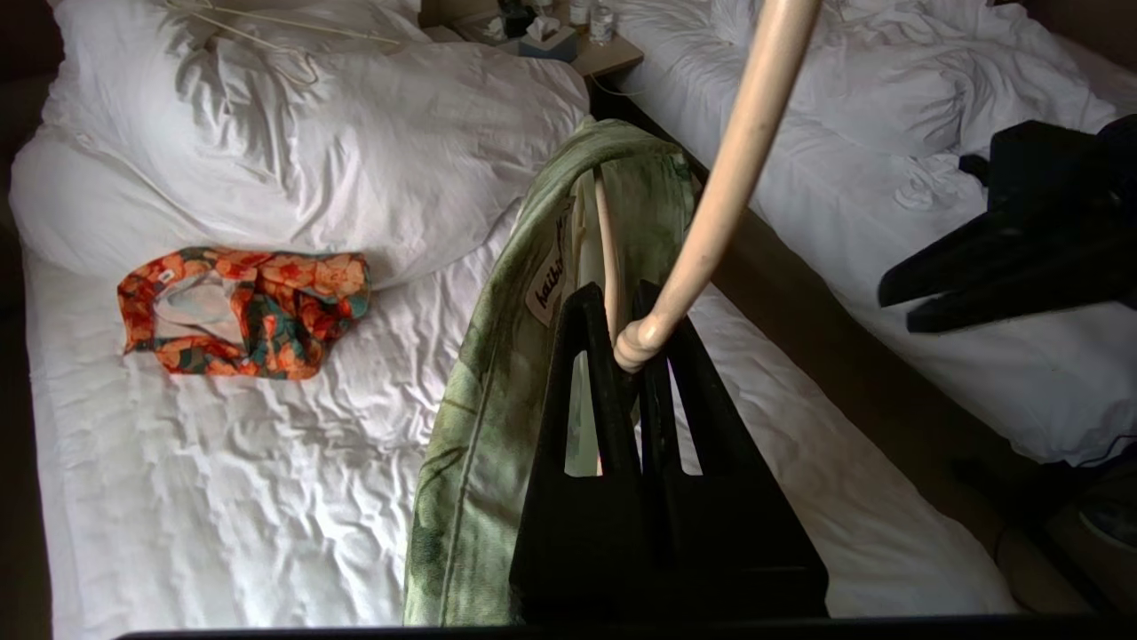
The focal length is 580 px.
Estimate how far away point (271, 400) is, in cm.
99.4
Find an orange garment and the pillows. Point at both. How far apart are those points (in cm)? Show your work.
Orange garment: pixel (244, 312), depth ≈ 96.3 cm
Pillows: pixel (294, 133), depth ≈ 97.9 cm
Offset across the image ≈ 31.6 cm
Depth offset = 97.9 − 96.3 = 1.6 cm
Straight-line distance = √(offset across the image² + depth offset²) = √(31.6² + 1.6²) = 31.6 cm
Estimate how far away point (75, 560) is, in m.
0.830
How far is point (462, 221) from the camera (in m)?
1.141
